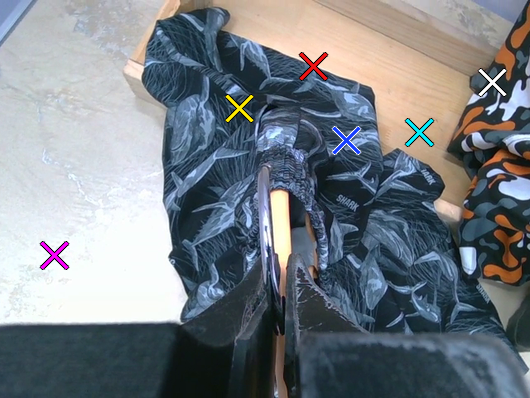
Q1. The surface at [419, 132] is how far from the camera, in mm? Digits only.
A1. 442

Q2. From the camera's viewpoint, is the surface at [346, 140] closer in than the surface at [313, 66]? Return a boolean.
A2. True

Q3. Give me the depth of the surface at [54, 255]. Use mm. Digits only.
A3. 385

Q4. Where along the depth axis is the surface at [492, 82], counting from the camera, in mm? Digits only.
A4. 392

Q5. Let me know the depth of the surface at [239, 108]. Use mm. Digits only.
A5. 385

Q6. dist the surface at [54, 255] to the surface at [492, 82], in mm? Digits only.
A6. 520

